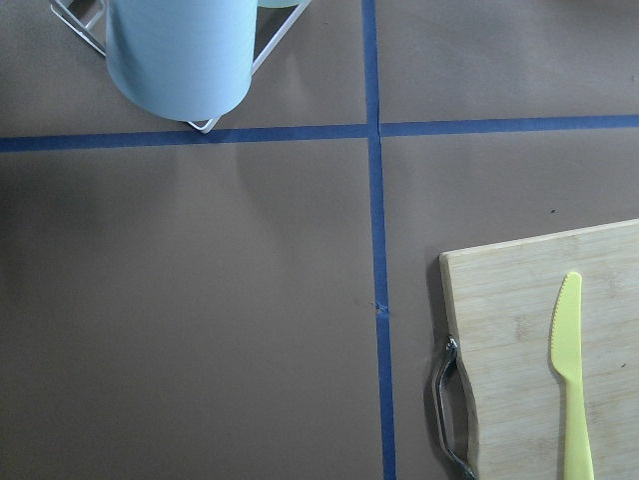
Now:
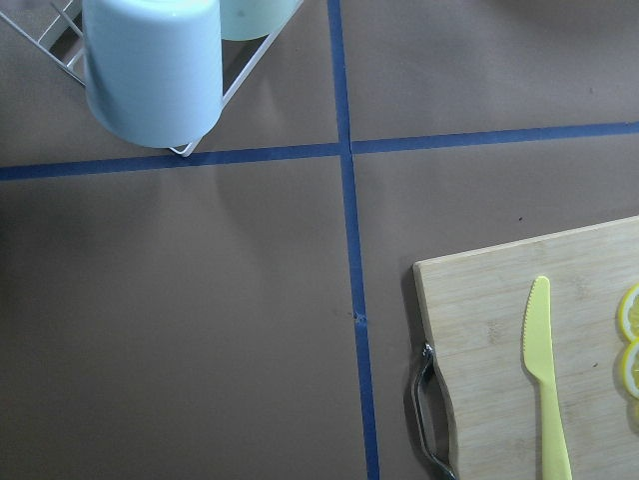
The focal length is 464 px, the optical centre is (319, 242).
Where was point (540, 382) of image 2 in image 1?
[567, 381]
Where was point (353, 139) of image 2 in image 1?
[383, 121]
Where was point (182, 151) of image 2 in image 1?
[202, 127]
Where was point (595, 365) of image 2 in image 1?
[623, 365]
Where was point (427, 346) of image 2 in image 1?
[452, 340]
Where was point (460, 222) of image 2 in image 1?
[491, 212]
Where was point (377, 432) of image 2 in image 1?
[396, 427]
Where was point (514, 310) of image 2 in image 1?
[543, 306]
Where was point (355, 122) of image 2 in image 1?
[385, 103]
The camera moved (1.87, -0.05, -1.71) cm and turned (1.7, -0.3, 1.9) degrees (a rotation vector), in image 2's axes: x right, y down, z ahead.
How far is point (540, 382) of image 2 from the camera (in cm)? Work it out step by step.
In image 1: (567, 381)
Lens distortion: small
Without the rotation = (567, 381) rotated by (-1.7, 0.3, -1.9) degrees = (577, 388)
Shift in x = 577 − 540 = 37 px
Pixels from centre = 577 − 319 = 258 px
Depth = (focal length × move right − pixels from centre × move ahead) ÷ shift = (464 × 1.87 − 258 × (-1.71)) ÷ 37 = (867.68 − (-441.18)) ÷ 37 = 1308.86 ÷ 37 = 35.4 cm
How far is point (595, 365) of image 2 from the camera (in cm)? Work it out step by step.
In image 1: (623, 365)
Lens distortion: small
Without the rotation = (623, 365) rotated by (-1.7, 0.3, -1.9) degrees = (633, 370)
Shift in x = 633 − 595 = 38 px
Pixels from centre = 633 − 319 = 314 px
Depth = (focal length × move right − pixels from centre × move ahead) ÷ shift = (464 × 1.87 − 314 × (-1.71)) ÷ 38 = (867.68 − (-536.94)) ÷ 38 = 1404.62 ÷ 38 = 37.0 cm
